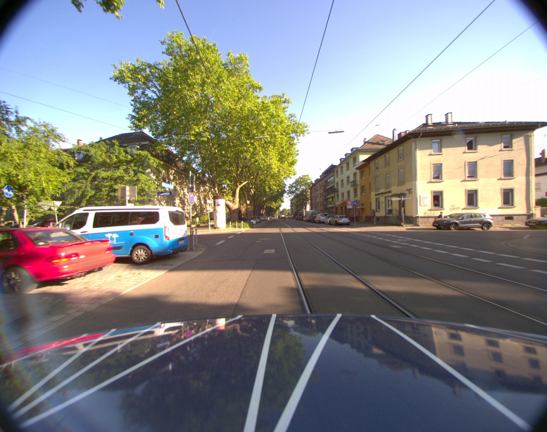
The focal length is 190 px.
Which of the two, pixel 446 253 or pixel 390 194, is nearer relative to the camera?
pixel 446 253

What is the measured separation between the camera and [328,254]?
8.11 m

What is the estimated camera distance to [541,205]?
77.4ft

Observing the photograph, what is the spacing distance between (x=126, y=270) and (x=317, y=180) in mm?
70530

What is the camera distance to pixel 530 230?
1677cm

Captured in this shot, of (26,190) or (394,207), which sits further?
(394,207)

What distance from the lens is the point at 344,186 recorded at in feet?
144

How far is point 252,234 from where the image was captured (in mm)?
17611

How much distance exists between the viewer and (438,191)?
20584mm

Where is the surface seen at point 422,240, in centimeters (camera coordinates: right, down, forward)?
(898, 136, 1164)

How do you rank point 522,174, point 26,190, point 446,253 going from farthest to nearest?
point 522,174, point 26,190, point 446,253

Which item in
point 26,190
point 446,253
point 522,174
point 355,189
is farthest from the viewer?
point 355,189

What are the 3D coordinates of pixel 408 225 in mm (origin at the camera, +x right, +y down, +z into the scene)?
(14627, 792, 20986)

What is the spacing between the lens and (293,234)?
16901mm

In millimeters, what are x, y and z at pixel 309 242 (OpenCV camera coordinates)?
(2155, 1499, 11838)

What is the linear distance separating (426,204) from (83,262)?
2664cm

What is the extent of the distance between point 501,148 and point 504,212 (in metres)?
6.61

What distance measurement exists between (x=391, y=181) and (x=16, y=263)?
97.1 ft

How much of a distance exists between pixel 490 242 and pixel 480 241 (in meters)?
0.55

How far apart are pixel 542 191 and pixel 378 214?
101 feet

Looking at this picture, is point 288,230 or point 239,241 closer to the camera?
point 239,241

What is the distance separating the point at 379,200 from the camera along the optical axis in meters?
28.0

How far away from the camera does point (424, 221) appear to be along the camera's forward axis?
20.7m
